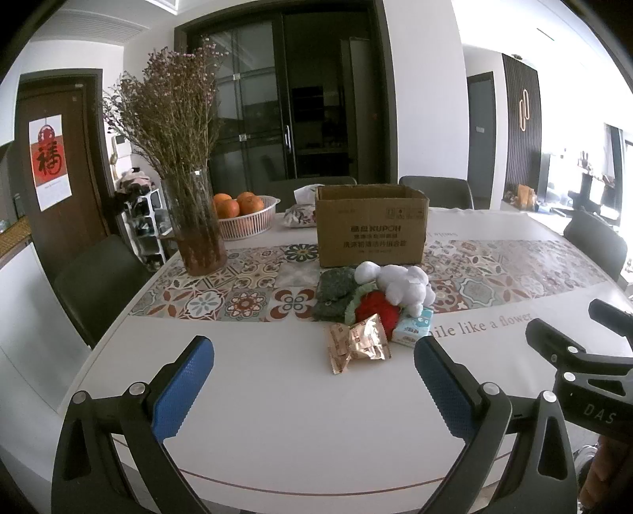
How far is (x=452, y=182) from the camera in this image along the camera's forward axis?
0.897 metres

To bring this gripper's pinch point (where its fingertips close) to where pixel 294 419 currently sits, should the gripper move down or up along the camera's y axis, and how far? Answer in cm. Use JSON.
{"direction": "down", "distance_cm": 14.3}

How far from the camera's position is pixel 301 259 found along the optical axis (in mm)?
576

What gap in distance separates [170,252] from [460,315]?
6.675ft

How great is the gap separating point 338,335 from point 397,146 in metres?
1.562

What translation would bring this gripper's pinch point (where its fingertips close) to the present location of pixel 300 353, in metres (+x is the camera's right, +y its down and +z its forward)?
(-0.018, 0.087, 0.207)

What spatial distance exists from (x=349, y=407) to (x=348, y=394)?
0.060 ft

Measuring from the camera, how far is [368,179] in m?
1.802

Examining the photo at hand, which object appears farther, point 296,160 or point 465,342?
point 296,160

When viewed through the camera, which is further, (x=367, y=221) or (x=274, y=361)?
(x=367, y=221)

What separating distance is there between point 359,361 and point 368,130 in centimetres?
178.2

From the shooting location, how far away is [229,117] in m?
1.481

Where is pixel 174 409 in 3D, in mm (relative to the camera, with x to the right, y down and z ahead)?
(-49, 50, 65)

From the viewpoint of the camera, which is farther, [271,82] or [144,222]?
[144,222]

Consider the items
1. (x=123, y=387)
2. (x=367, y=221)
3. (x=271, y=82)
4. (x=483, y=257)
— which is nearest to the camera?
(x=123, y=387)

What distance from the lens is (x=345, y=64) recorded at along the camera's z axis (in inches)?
52.61

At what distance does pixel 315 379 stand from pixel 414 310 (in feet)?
0.557

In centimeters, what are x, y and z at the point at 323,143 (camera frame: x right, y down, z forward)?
(7.8, -95.1, 166.9)

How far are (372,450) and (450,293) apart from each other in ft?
1.071

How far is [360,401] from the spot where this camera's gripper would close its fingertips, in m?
0.192

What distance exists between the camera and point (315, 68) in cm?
135.6

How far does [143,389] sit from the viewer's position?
0.201ft

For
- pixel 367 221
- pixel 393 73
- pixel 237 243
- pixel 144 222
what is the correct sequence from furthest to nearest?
pixel 144 222 → pixel 393 73 → pixel 237 243 → pixel 367 221

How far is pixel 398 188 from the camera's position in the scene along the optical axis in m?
0.560

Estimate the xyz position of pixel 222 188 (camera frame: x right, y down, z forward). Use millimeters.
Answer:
(-726, -645, 1771)

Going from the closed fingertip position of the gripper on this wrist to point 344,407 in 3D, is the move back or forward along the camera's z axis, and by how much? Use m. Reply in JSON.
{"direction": "forward", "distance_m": 0.126}

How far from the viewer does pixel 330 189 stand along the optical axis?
0.572 metres
